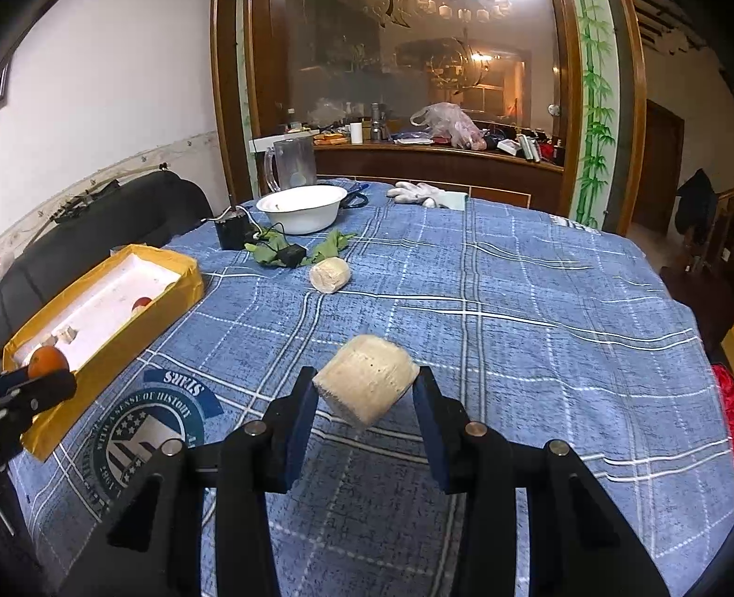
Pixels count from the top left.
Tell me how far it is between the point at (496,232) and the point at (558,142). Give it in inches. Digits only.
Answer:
24.1
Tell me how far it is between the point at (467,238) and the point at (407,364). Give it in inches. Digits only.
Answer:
13.9
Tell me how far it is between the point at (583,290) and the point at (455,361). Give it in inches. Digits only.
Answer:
9.1
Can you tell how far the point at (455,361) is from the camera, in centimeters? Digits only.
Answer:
22.5
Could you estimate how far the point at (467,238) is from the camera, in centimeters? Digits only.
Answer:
41.2
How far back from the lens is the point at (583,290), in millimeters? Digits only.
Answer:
297
